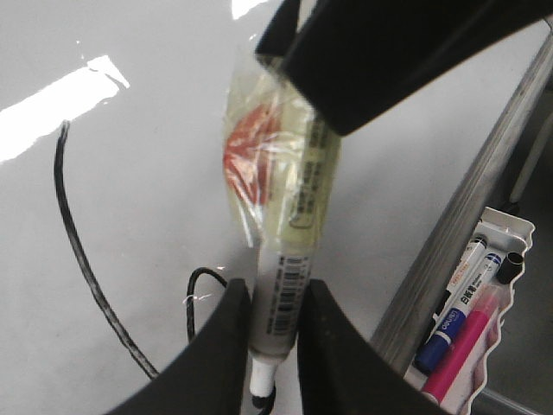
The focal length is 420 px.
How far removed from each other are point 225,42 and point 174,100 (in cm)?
4.3

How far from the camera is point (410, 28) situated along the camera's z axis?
3.12 inches

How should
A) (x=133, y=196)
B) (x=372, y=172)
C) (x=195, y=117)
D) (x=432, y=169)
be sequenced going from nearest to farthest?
(x=133, y=196) → (x=195, y=117) → (x=372, y=172) → (x=432, y=169)

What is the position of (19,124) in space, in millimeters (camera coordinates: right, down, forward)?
(-91, -23, 152)

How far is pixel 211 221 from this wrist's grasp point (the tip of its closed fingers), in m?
0.063

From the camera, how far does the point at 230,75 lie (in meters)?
0.197

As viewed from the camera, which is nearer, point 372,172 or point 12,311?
point 12,311

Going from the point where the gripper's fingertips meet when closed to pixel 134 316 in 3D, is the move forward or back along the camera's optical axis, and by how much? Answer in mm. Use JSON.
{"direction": "forward", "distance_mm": 30}

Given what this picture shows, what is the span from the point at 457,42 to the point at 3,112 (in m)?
0.147

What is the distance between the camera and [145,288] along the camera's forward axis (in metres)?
0.151

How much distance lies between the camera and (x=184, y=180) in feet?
0.561

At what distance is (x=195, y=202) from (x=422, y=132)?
15.3cm

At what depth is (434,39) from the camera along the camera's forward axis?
8.1 cm

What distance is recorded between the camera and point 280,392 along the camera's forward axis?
15.9 centimetres

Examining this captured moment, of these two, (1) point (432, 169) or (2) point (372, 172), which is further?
(1) point (432, 169)

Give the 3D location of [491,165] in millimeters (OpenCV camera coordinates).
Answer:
(140, -16, 280)

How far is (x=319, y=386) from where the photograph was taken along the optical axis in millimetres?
80

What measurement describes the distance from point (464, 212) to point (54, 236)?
21.3 centimetres

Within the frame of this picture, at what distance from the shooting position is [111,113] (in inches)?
6.57

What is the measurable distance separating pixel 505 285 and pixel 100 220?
377 mm

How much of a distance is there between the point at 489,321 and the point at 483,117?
18.8 cm

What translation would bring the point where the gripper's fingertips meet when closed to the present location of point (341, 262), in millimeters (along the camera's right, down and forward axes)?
(30, 0, 81)

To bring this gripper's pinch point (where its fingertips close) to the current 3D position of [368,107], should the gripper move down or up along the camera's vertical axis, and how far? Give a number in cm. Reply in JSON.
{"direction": "up", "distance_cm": 5.0}

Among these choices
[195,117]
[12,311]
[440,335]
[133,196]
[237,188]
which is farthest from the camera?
[440,335]

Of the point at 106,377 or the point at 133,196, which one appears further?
the point at 133,196

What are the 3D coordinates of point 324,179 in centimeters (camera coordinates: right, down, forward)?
(1.0, -0.2, 9.4)

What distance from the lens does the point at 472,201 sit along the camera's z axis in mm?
257
